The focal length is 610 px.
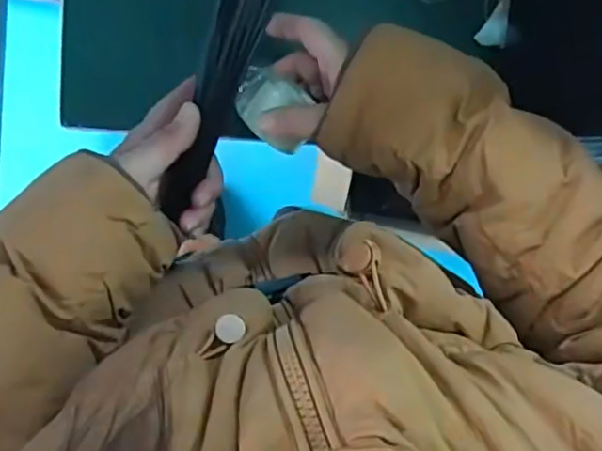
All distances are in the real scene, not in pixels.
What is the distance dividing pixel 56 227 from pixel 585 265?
0.29 metres

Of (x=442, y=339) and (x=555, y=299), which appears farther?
(x=555, y=299)

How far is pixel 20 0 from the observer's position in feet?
3.51

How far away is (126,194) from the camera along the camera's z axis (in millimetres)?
351

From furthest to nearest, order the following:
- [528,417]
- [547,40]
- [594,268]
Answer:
[547,40] > [594,268] > [528,417]

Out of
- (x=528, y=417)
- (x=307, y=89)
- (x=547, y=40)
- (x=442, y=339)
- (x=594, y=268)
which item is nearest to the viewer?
(x=528, y=417)

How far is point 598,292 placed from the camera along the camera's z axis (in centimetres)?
33.5

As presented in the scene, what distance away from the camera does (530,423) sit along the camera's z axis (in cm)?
21.6

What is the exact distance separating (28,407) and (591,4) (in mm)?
472

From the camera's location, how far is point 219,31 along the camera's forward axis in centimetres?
37.7

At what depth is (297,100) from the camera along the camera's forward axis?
1.400ft

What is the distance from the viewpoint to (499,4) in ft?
1.68

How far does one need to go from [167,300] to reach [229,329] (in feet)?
0.57

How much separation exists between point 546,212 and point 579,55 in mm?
199

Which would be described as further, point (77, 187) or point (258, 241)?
point (258, 241)

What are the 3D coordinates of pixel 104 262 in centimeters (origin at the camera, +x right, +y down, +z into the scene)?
(-11.4, 2.1, 34.8)

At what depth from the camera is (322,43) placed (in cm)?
39.9

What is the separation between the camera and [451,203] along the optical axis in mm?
374

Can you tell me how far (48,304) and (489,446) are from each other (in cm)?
24.7

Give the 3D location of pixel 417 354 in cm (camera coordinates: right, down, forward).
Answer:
(4.4, 4.9, 23.6)

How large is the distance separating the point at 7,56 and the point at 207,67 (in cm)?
87.0

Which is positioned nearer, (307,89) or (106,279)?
(106,279)

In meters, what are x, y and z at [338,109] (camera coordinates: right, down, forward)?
(0.022, -0.070, 0.363)
